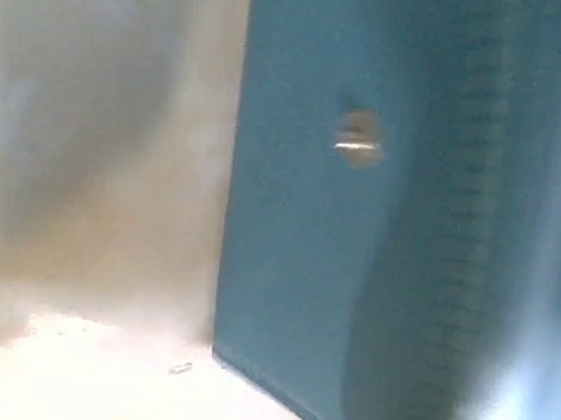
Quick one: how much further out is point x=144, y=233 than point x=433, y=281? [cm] around 2.7cm
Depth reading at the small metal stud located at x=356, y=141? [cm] around 11.1cm
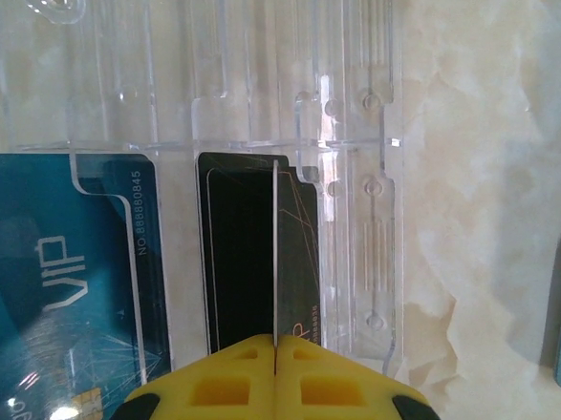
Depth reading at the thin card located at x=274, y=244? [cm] around 11.7cm
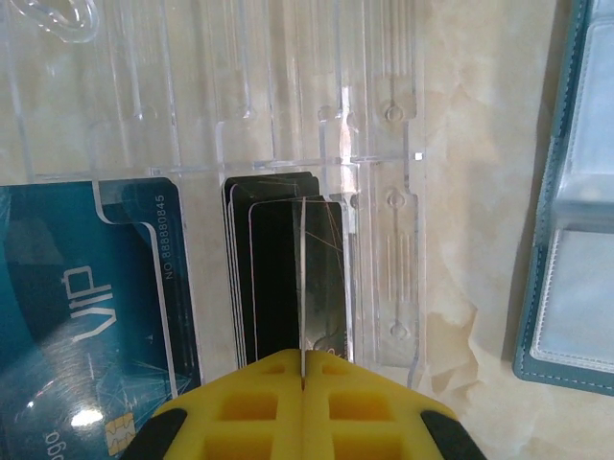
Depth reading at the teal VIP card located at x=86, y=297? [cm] around 10.4cm
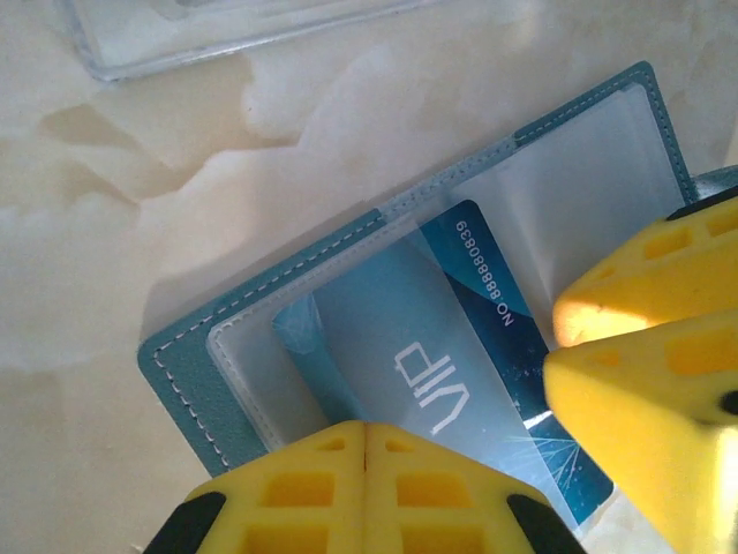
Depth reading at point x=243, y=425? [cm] around 9.1cm
